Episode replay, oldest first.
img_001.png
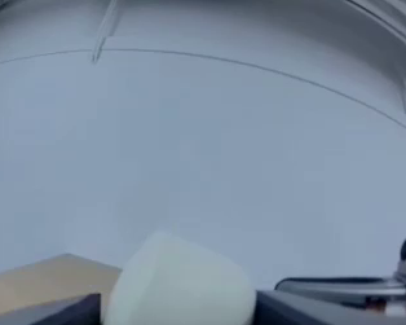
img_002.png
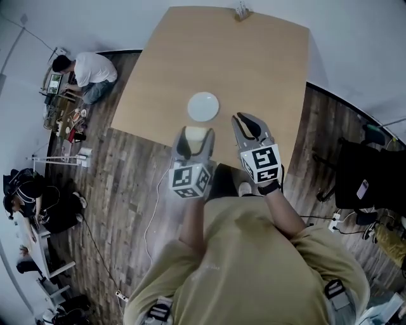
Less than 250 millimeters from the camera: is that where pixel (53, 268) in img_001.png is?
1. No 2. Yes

1

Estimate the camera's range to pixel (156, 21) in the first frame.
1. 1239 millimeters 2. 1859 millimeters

1

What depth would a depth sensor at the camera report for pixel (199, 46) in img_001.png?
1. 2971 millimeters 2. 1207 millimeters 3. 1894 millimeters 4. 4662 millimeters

2

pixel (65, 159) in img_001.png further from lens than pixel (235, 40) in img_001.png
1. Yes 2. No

2

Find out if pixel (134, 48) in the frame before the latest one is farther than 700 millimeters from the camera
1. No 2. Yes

2

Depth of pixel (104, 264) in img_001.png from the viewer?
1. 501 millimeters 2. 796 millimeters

2

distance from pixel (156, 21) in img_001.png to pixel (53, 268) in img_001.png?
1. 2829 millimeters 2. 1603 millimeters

2

